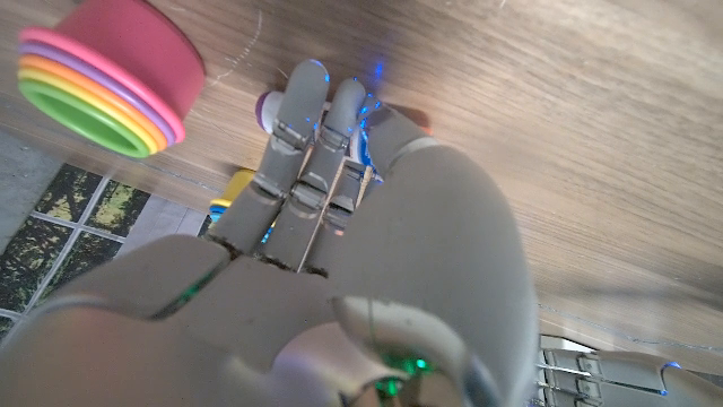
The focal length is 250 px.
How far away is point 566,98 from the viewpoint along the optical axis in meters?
0.109

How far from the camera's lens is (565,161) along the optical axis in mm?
135

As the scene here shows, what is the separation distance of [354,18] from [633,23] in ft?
0.320

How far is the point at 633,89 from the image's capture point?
10.0cm

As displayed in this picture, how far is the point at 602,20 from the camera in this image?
86mm

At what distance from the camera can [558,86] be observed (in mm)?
106

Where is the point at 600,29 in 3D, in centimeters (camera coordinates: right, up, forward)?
(8.1, 5.9, 8.8)

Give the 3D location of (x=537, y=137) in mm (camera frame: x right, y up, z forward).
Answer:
(87, 35, 128)

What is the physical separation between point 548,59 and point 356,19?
0.078 m

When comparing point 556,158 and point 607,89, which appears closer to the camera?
point 607,89

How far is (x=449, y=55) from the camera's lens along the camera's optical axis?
10.8 cm

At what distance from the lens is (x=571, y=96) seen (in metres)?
0.108

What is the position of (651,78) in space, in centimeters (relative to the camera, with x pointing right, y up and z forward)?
(10.8, 4.7, 9.5)

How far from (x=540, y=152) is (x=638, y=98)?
3.9 cm

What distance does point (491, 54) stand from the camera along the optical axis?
103 millimetres

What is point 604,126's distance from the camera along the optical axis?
0.375 ft

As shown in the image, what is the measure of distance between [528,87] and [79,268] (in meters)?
0.905
